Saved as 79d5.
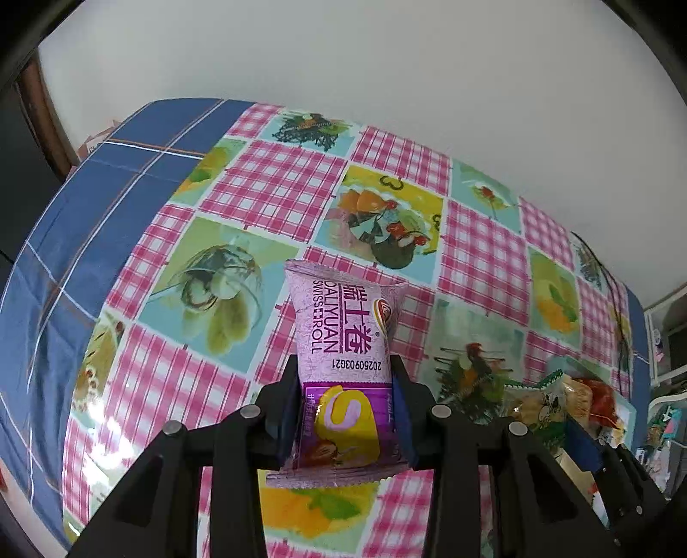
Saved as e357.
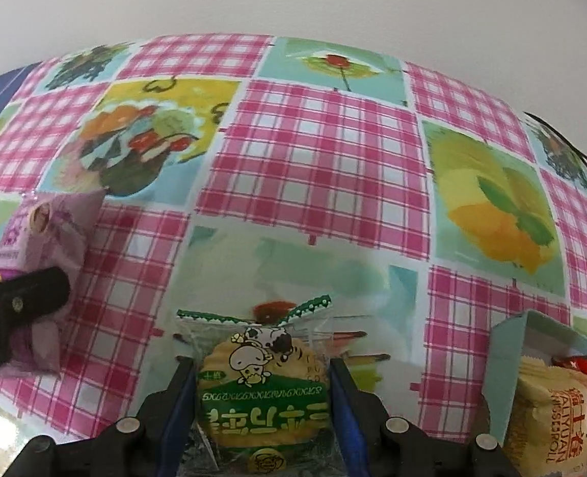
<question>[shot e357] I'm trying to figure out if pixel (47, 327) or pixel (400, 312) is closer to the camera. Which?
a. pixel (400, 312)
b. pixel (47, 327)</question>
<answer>b</answer>
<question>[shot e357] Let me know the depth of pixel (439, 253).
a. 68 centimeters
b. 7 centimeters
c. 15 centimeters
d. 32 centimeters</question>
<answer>c</answer>
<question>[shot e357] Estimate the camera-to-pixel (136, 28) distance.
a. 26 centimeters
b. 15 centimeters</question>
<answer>a</answer>
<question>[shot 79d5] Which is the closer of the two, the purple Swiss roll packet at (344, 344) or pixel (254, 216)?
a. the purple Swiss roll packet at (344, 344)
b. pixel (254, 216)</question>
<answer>a</answer>
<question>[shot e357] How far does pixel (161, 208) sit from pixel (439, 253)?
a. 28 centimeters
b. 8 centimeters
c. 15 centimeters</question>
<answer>c</answer>
